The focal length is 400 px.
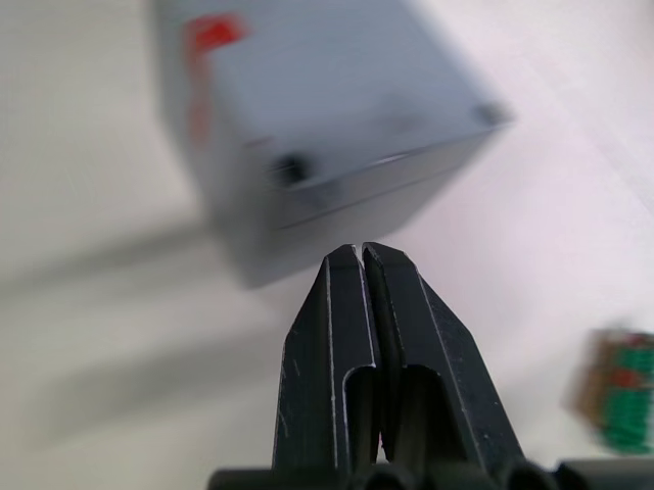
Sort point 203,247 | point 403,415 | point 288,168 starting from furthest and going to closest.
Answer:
1. point 203,247
2. point 288,168
3. point 403,415

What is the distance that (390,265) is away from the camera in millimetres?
80

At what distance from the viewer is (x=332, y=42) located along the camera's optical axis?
10.5cm

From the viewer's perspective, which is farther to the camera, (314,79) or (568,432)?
(568,432)

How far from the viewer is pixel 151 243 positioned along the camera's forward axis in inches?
4.96

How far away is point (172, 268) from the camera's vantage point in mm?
125

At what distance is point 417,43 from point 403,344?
0.094 m

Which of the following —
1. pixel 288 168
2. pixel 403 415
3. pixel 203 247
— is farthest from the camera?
pixel 203 247

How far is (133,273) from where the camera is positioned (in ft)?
0.396

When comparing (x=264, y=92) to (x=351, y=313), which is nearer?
(x=351, y=313)

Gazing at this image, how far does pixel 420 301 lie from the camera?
0.232 feet

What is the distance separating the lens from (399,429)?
0.064 m

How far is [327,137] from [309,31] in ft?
0.115

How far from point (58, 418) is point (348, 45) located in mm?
123

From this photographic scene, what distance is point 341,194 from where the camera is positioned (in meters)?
0.097

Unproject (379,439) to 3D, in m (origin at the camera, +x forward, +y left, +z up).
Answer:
(0.067, -0.008, -0.033)

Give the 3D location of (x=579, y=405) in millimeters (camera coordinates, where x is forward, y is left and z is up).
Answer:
(147, -93, -60)

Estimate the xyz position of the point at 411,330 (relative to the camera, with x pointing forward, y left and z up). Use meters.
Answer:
(0.065, -0.013, -0.014)

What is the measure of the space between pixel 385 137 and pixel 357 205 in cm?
2.0

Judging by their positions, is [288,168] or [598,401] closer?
[288,168]

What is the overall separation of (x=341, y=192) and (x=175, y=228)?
64 millimetres

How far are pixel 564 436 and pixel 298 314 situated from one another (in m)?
0.125

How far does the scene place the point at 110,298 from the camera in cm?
11.6
